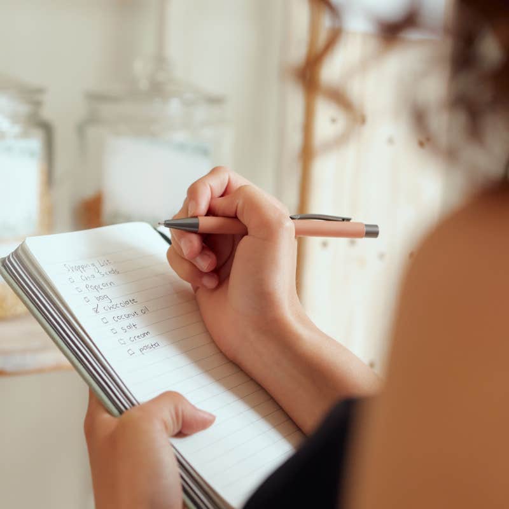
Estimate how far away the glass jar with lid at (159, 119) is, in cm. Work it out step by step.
Opposite edges: (77, 218), (223, 97)
Real span ≈ 26.5 cm
Span in pixels = √((223 - 77)² + (218 - 97)²) = 190 px
Focal length ≈ 670 px
Depth = focal length · real span / span in pixels = 670 · 26.5 / 190 = 93.4 cm
